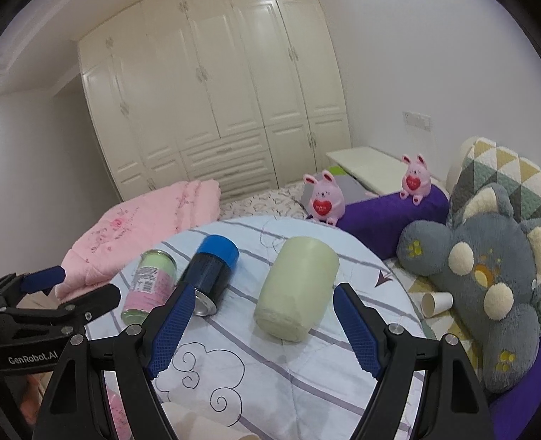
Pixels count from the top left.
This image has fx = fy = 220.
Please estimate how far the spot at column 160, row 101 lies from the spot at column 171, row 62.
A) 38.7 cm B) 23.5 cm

A)

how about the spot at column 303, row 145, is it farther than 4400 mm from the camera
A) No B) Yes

A)

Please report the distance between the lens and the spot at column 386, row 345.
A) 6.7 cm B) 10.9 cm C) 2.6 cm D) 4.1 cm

A)

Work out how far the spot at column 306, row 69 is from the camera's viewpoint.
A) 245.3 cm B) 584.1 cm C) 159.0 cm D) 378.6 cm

C)

